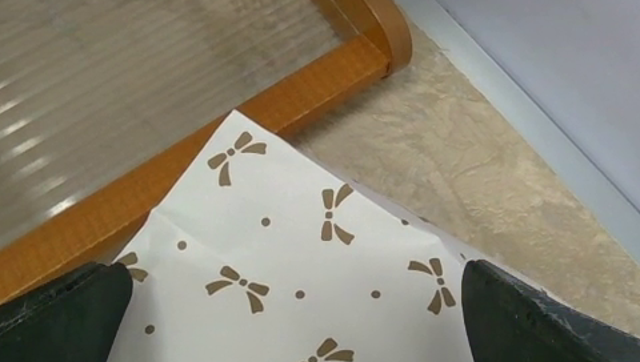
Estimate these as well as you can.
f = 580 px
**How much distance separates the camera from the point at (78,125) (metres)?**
Roughly 0.248 metres.

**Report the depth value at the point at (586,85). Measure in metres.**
Looks like 0.259 metres.

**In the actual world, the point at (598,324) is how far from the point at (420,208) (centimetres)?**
roughly 15.3 centimetres

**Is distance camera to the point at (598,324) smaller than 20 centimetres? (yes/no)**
yes

